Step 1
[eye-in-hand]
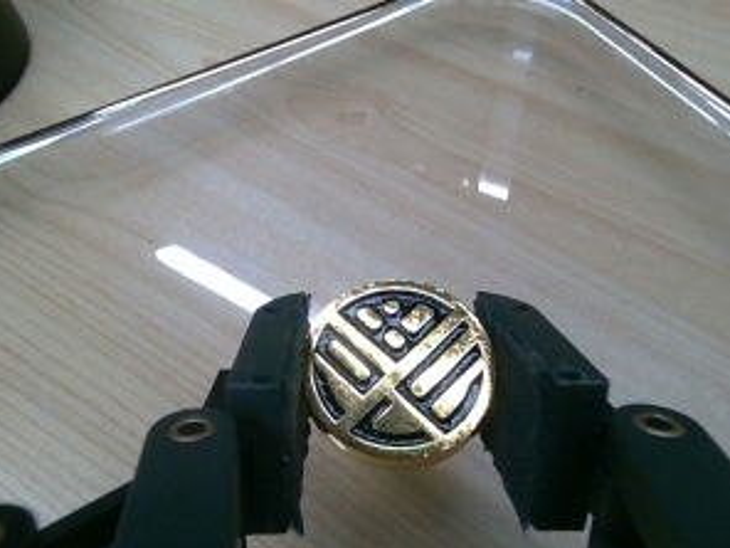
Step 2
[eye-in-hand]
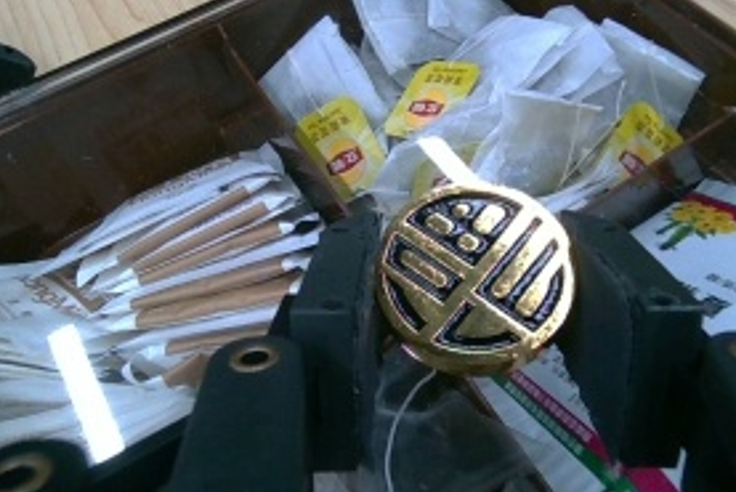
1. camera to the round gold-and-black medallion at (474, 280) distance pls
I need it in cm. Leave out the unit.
8.9
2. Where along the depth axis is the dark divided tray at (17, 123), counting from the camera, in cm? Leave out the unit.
18.0
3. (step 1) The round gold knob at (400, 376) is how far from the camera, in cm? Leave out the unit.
7.8
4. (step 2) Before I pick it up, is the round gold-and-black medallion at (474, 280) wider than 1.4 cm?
Yes
